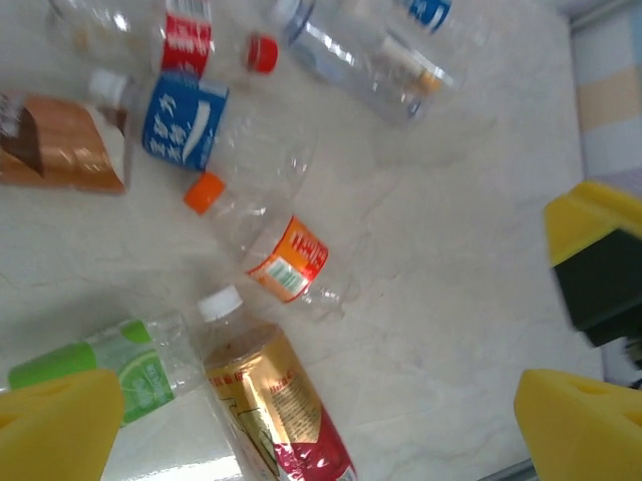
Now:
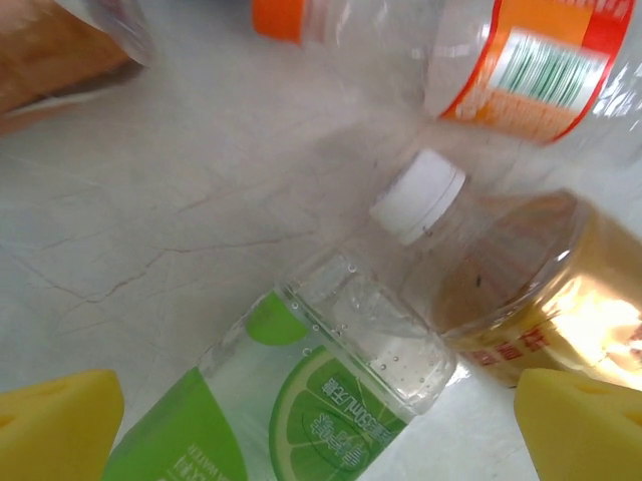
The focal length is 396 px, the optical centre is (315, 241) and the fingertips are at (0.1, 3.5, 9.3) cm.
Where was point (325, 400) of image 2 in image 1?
[145, 372]
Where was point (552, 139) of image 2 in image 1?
[285, 301]
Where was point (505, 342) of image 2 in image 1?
[227, 375]
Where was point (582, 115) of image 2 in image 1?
[295, 297]
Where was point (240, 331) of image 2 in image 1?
[117, 331]
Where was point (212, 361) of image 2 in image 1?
[97, 340]
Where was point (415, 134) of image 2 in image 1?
[233, 272]
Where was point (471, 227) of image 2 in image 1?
[236, 325]
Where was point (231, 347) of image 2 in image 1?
[111, 337]
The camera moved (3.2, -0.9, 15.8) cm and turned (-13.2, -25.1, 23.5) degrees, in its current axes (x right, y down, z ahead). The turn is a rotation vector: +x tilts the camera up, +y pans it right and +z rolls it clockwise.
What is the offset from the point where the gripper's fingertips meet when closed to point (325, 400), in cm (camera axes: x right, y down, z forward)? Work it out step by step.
In image 1: (145, 372)
Lens distortion: small
Corrected for the turn = (145, 372) rotated by (13.2, 25.1, -23.5) degrees = (368, 290)
Parallax in y = 290 − 400 = -110 px
Pixels from centre = 290 − 241 = 49 px
Depth = (focal length × move down − pixels from centre × move ahead) / parallax = (396 × (-0.9) − 49 × 15.8) / (-110) = (-356.4 − 774.2) / (-110) = -1130.6 / (-110) = 10.3 cm
Right of the camera = (x − centre x) × depth / focal length = (325 − 315) × 10.3 / 396 = 0.3 cm
Down from the camera = (y − centre y) × depth / focal length = (400 − 241) × 10.3 / 396 = 4.1 cm
From the fingertips = (right, down, depth) − fingertips = (0.3, 4.1, 10.3) − (0.1, 3.5, 9.3) = (0.2, 0.6, 1.0) cm
Is that point where the fingertips would close? maybe
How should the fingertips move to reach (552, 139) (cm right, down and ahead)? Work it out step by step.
In image 1: (285, 301)
Lens distortion: small
Corrected for the turn = (285, 301) rotated by (13.2, 25.1, -23.5) degrees = (470, 181)
Parallax in x = 470 − 552 = -82 px
Pixels from centre = 470 − 315 = 155 px
Depth = (focal length × move right − pixels from centre × move ahead) / parallax = (396 × 3.2 − 155 × 15.8) / (-82) = (1267.2 − 2449) / (-82) = -1181.8 / (-82) = 14.4 cm
Right of the camera = (x − centre x) × depth / focal length = (552 − 315) × 14.4 / 396 = 8.6 cm
Down from the camera = (y − centre y) × depth / focal length = (139 − 241) × 14.4 / 396 = -3.7 cm
From the fingertips = (right, down, depth) − fingertips = (8.6, -3.7, 14.4) − (0.1, 3.5, 9.3) = (8.5, -7.2, 5.1) cm
Is that point where the fingertips would close? no
